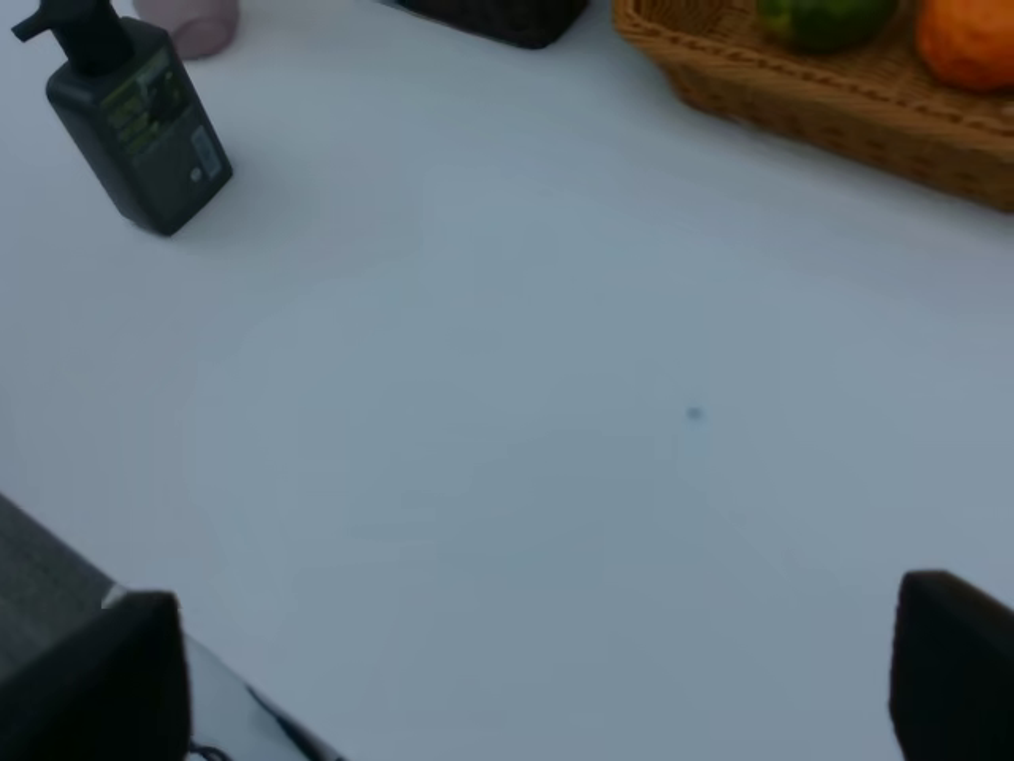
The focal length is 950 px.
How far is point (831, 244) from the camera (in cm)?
50.0
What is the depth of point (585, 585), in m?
0.408
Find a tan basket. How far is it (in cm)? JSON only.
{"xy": [792, 97], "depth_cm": 48.4}
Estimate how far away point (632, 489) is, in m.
0.432
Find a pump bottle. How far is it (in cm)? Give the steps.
Location: (133, 127)
Opposite edges: (71, 135), (187, 76)
Size in pixels = √((187 − 71)² + (135 − 76)²) = 130 px
Physical size ≈ 6.6 cm
Distance = focal length × physical size ÷ size in pixels = 950 × 6.6 ÷ 130 = 48.2 cm
